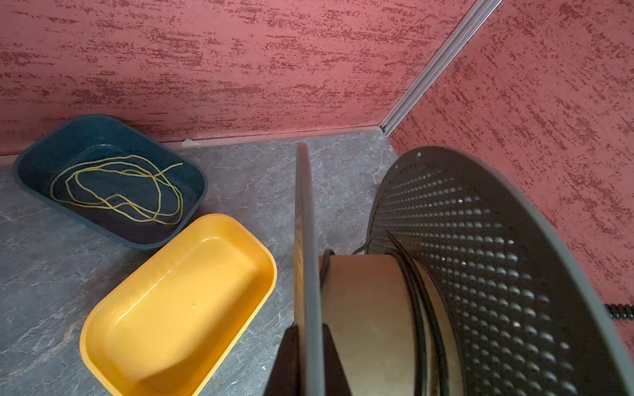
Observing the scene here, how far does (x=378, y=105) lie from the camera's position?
31.24 inches

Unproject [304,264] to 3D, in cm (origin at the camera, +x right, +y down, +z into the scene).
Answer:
(-0.4, 1.7, 7.4)

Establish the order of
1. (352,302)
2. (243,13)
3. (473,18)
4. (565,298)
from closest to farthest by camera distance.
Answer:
(565,298) < (352,302) < (243,13) < (473,18)

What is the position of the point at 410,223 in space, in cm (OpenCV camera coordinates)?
(4.9, 1.2, 14.2)

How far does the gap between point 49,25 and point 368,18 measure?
49.5 centimetres

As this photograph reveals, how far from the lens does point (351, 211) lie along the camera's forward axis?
0.644 metres

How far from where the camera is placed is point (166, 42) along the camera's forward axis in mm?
379

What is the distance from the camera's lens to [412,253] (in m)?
0.139

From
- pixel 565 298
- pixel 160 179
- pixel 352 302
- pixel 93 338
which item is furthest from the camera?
pixel 160 179

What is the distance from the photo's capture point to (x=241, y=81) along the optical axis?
0.498 meters

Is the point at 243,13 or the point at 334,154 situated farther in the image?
the point at 334,154

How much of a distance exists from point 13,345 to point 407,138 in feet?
3.091

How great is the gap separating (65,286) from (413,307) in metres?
0.478

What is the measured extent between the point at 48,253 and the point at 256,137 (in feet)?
1.366

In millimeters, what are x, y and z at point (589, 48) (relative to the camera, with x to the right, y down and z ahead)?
(511, -264, 508)

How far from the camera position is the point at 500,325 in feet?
0.278

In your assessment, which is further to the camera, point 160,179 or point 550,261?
point 160,179

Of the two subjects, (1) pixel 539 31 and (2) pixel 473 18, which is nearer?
(1) pixel 539 31

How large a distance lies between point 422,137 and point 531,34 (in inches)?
12.59

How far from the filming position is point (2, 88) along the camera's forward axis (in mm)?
336

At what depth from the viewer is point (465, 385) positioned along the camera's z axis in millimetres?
99

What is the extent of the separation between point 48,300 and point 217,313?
0.225 metres

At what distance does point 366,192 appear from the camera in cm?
69.7
